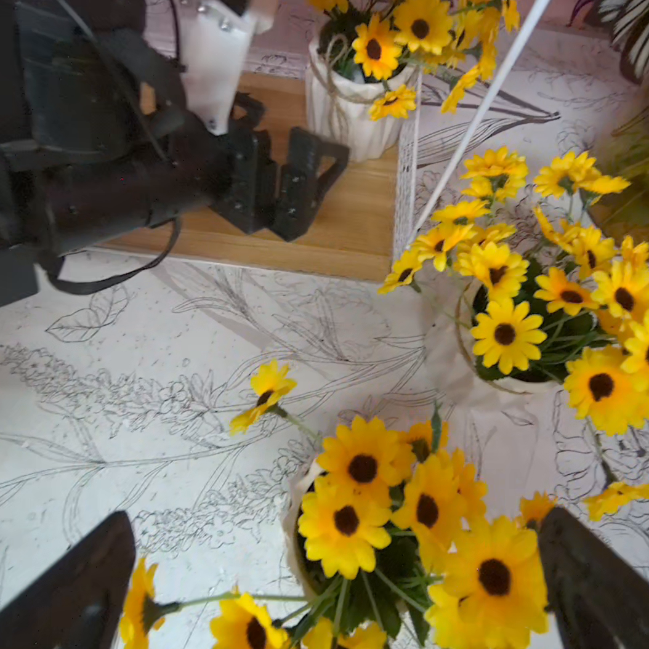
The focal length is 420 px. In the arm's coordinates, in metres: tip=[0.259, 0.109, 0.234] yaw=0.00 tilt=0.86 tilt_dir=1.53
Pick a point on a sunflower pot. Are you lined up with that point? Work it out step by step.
Sunflower pot: at (370, 526)
Going straight down, the gripper lands at: (329, 513)
Offset right in the picture ~ 0.018 m
Offset up in the picture ~ -0.004 m
Picture right, in the arm's axes = (cos(yaw), sin(yaw)) = (cos(0.00), sin(0.00)) = (1.000, 0.000)
Picture up, in the arm's axes = (-sin(yaw), cos(yaw)) = (0.000, 1.000)
Move = offset right * picture right + offset up * picture up = 0.018 * (1.000, 0.000) + (-0.004) * (0.000, 1.000) = (0.018, -0.004) m
Goal = tip + move = (0.259, 0.109) + (0.018, -0.004) = (0.277, 0.105) m
Length of the move = sqrt(0.018**2 + (-0.004)**2) = 0.018 m
Lined up (within 0.02 m)? 0.018 < 0.02, so yes
